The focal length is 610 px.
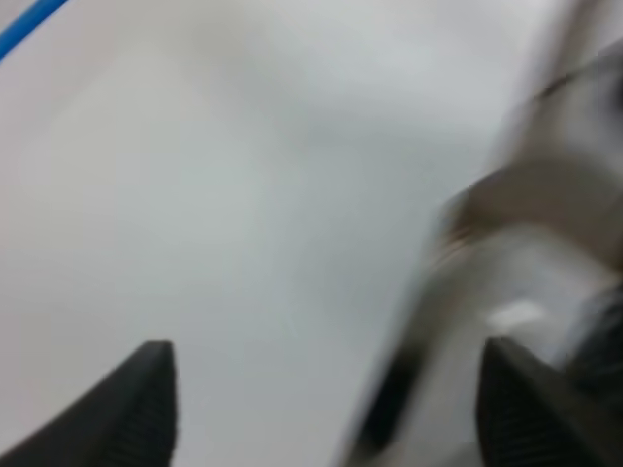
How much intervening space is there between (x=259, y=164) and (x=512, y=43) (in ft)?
0.65

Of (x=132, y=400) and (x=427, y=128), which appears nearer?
(x=132, y=400)

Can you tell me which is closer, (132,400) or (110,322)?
(132,400)

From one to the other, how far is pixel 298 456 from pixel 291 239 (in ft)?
0.40

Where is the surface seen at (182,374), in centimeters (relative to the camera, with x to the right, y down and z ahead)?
(-6.9, 7.5, 32.7)

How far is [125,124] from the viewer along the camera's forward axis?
1.103 ft

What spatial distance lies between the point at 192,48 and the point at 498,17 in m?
0.21

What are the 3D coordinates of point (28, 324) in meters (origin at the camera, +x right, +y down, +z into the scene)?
(-0.142, 0.046, 0.308)

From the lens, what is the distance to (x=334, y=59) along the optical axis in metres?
0.38

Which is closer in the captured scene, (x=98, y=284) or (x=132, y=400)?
(x=132, y=400)

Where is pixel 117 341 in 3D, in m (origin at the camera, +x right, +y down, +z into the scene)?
(-0.101, 0.057, 0.320)

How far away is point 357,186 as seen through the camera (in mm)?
370

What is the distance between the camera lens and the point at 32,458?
8.0 centimetres

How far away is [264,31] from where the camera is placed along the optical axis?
14.78 inches

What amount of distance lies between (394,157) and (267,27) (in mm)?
111

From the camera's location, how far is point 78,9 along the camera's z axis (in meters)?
0.34

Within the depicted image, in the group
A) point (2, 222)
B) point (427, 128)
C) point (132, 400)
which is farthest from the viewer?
point (427, 128)

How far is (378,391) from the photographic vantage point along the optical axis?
0.35 metres

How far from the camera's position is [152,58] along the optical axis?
34.7 centimetres

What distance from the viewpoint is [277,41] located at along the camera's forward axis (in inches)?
14.82

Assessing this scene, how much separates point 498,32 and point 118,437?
1.301ft

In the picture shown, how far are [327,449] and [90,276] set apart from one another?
0.525ft

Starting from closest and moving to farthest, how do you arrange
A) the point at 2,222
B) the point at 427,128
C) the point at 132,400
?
the point at 132,400 < the point at 2,222 < the point at 427,128
